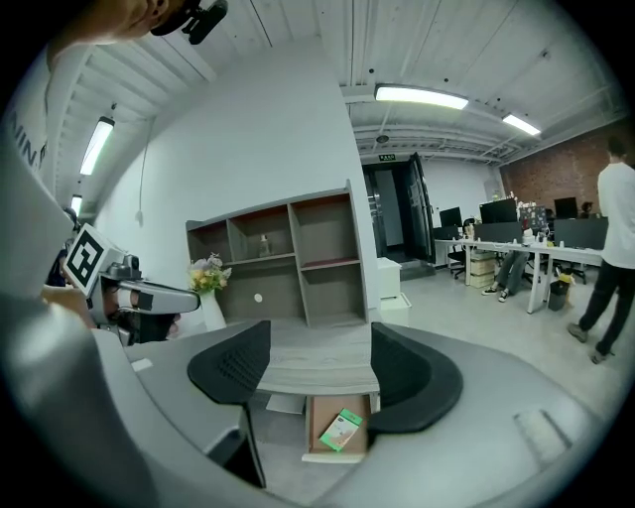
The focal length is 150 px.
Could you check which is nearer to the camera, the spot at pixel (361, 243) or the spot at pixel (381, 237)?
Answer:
spot at pixel (361, 243)
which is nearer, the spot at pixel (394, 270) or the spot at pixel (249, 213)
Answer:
spot at pixel (249, 213)
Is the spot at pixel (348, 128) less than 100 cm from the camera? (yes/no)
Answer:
yes
